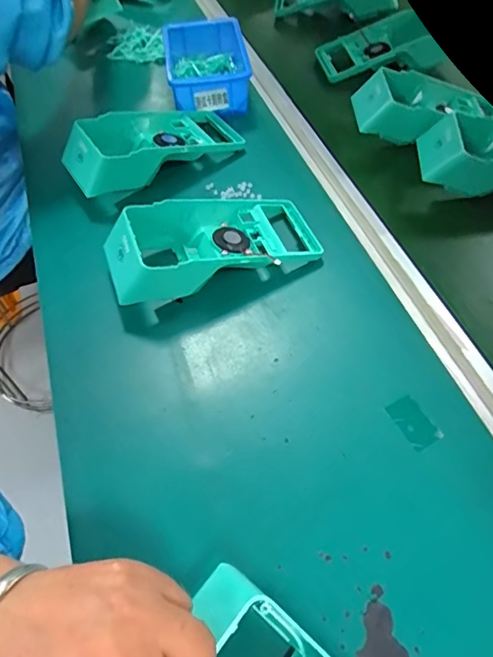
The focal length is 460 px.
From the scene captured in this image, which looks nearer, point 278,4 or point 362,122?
point 362,122

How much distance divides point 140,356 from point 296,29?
0.664m

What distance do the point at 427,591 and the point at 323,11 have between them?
83.8 cm

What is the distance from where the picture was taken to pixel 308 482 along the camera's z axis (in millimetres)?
320

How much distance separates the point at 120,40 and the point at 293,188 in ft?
1.326

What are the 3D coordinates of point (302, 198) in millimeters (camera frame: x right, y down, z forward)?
(59, -136, 479)

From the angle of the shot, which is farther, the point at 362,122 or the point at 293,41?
the point at 293,41

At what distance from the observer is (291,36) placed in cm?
76.1

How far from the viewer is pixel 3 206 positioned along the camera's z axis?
655 mm

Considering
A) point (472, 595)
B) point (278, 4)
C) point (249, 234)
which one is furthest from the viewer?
point (278, 4)

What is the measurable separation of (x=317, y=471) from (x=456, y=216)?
31.2 cm

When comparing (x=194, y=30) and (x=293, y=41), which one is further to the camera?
(x=293, y=41)

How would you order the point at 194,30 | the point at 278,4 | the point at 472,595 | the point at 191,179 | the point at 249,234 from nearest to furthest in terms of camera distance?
the point at 472,595
the point at 249,234
the point at 191,179
the point at 194,30
the point at 278,4

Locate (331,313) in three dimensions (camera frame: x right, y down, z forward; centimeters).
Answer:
(7.4, -1.3, 39.8)

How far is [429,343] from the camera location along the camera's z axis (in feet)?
1.228

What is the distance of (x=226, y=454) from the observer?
33.2 centimetres

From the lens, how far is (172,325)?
0.395 m

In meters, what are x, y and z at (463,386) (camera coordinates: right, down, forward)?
(0.168, 0.045, 0.354)

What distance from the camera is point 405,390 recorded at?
0.353m

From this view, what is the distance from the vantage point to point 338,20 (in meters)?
0.766

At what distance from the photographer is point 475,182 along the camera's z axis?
0.463 m

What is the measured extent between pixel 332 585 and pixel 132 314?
0.829ft

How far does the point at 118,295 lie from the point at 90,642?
25.2 centimetres
